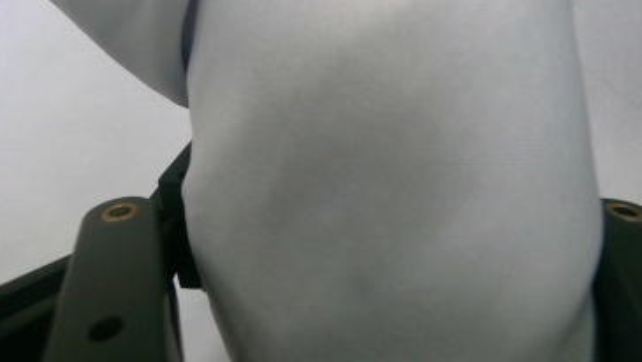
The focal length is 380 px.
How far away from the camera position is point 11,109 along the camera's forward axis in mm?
186

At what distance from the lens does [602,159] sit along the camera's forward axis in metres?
0.219

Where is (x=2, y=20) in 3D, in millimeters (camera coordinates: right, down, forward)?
(-163, -83, 196)

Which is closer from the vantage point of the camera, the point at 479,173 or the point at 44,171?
the point at 479,173

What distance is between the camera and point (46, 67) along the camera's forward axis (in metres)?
0.193

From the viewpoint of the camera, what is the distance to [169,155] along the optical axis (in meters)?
0.190

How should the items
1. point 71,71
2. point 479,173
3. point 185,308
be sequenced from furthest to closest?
point 71,71
point 185,308
point 479,173

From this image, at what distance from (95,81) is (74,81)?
1.0 centimetres

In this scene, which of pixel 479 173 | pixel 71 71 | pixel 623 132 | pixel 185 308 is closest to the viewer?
pixel 479 173

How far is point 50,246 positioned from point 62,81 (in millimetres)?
83

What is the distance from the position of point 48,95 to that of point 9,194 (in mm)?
51

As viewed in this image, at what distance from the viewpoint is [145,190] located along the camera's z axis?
184mm

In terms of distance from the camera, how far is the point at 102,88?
0.636 feet

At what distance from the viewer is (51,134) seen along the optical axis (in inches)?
7.30

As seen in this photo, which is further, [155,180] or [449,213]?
[155,180]

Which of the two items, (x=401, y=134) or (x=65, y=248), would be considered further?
(x=65, y=248)

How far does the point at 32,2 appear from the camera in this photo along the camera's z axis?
0.200 meters

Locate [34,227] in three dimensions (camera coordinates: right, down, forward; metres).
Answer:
(-0.131, 0.021, 0.174)

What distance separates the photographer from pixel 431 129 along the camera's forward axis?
5.3 cm

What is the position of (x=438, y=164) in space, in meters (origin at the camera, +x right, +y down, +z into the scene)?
(0.017, -0.002, 0.054)

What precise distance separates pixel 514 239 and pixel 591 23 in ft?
0.865

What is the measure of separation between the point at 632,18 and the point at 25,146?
365 millimetres
